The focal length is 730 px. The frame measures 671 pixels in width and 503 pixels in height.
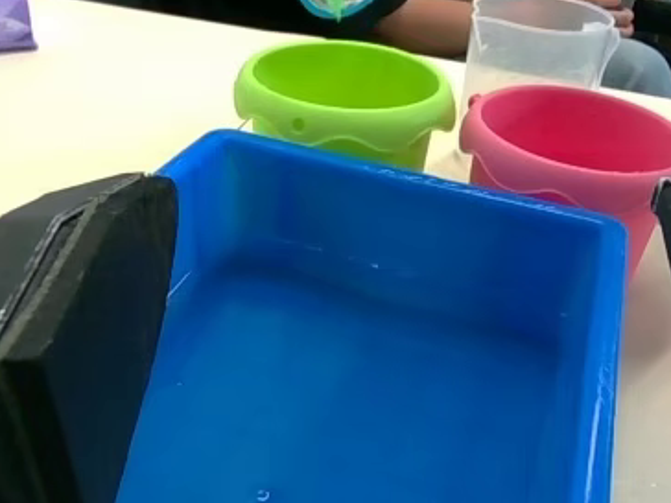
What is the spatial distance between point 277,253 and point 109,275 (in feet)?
0.952

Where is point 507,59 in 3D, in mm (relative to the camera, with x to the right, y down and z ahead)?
(103, -115, 428)

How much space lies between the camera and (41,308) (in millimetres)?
63

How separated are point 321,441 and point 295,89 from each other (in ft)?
0.748

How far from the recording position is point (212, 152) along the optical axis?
1.088ft

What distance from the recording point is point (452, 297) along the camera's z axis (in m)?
0.337

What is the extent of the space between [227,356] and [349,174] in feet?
0.318

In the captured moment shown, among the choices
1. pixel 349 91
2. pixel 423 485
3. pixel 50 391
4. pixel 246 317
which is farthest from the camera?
pixel 349 91

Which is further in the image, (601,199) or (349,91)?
(349,91)

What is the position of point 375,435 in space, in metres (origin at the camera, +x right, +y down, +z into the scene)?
(0.015, 0.071, 0.281)

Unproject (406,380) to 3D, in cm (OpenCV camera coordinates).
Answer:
(3.0, 5.5, 30.9)

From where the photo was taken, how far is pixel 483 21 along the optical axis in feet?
1.359

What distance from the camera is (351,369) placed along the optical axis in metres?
0.313

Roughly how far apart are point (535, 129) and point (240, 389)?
0.729 ft

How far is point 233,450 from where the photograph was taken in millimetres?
271

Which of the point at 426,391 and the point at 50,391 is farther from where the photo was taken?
the point at 426,391

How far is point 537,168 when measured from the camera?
0.319 meters

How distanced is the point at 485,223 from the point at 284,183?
0.095 m

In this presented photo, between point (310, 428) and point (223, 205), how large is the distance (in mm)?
122

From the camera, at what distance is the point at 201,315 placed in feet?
1.120

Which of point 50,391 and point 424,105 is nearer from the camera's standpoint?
point 50,391

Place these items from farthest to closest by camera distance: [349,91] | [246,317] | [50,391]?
1. [349,91]
2. [246,317]
3. [50,391]

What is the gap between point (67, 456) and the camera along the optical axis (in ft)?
0.216
